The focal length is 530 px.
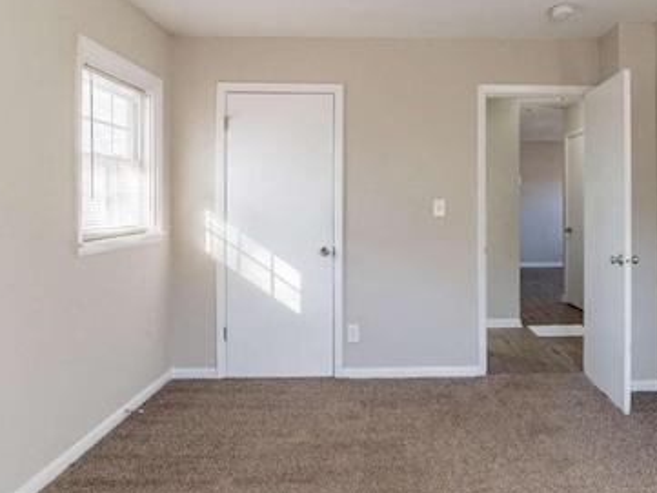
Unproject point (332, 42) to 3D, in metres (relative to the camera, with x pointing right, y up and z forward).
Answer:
(0.04, 1.41, 3.66)

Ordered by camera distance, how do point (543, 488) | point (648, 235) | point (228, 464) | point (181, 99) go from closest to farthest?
point (543, 488) → point (228, 464) → point (648, 235) → point (181, 99)

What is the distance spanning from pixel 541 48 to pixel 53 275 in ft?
10.5

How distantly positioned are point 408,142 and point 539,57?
1101 mm

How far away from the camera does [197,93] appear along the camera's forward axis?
380 cm

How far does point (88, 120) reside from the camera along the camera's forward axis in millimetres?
2968

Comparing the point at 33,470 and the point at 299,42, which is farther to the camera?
the point at 299,42

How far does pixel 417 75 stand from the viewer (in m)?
3.60

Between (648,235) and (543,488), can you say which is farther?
(648,235)

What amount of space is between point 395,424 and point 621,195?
1.82 meters

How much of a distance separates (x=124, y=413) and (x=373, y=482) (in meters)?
1.60

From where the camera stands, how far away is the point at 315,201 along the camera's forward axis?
12.3ft

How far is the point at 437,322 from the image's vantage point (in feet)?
12.1

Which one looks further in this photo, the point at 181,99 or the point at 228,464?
the point at 181,99

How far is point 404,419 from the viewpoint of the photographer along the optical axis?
3.03m

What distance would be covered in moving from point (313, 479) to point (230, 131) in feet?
7.68

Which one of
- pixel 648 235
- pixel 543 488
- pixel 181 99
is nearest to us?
pixel 543 488

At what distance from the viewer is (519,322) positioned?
17.1 ft

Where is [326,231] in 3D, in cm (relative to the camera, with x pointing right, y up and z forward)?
(1, 11, 374)

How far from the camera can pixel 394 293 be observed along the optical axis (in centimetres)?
372

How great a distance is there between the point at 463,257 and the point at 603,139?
121 centimetres

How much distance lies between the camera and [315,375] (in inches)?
150

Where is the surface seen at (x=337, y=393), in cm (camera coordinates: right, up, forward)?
(8, -94, 349)
